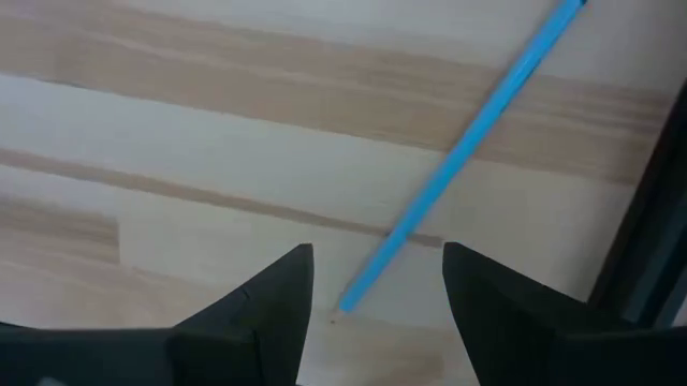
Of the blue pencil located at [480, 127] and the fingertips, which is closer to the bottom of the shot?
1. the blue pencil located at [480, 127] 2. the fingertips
2
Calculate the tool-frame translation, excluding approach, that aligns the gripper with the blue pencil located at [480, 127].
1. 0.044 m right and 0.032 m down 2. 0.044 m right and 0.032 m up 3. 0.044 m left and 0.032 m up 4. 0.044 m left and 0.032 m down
2
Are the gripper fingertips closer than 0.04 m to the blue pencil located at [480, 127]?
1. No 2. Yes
1
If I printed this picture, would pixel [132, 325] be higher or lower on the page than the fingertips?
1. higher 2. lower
2
